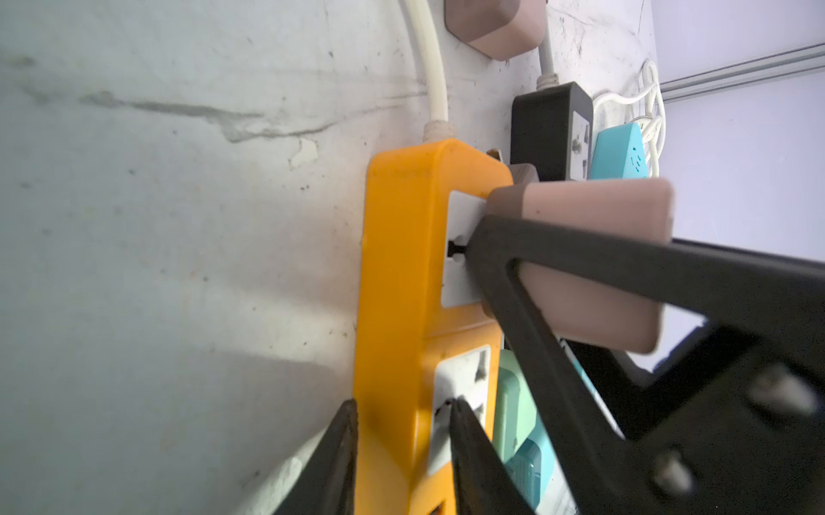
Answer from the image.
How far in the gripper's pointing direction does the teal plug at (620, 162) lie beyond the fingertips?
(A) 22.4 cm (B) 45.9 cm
A
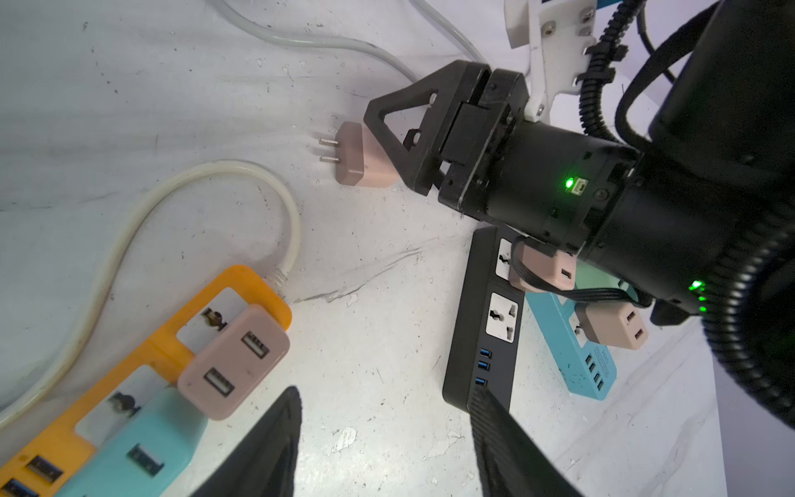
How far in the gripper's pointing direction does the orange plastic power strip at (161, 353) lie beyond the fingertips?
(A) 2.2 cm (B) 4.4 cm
B
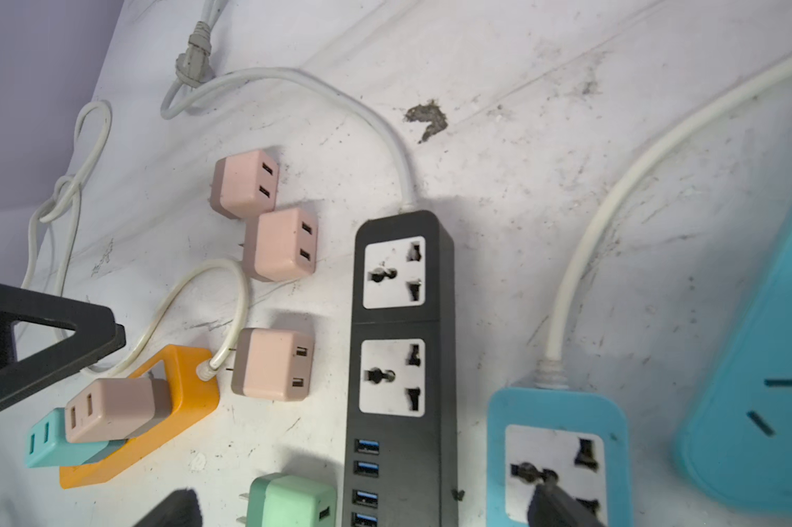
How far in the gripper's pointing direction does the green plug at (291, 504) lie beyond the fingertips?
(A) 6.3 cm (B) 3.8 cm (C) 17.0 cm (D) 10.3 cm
A
